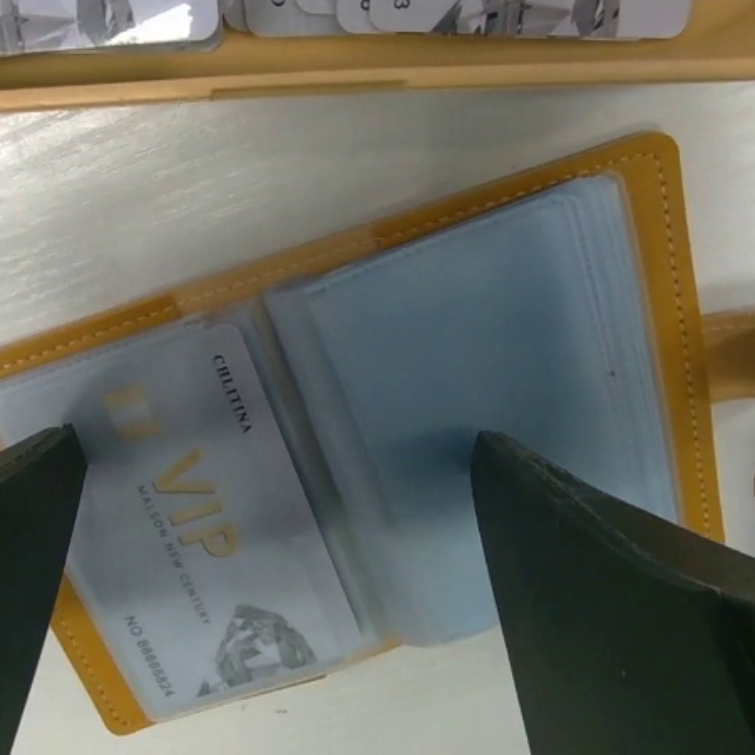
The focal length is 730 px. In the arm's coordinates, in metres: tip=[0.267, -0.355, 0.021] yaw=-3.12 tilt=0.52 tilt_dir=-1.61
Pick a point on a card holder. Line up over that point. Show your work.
Card holder: at (318, 315)
Spot straight below the gripper: (278, 438)
Offset right in the picture: about 0.009 m
Offset up in the picture: about 0.026 m
Picture right, in the arm's axes = (cos(yaw), sin(yaw)) = (cos(-3.12), sin(-3.12)) = (-1.000, -0.022)
Picture up, in the arm's axes = (-sin(yaw), cos(yaw)) = (0.022, -1.000)
Move = offset right * picture right + offset up * picture up = 0.009 * (-1.000, -0.022) + 0.026 * (0.022, -1.000) = (-0.008, -0.026) m
New position = tip + move = (0.267, -0.355) + (-0.008, -0.026) = (0.259, -0.381) m
Length of the move = sqrt((-0.008)^2 + (-0.026)^2) = 0.027 m
Lined up to begin with (within 0.02 m)? 0.027 >= 0.02, so no
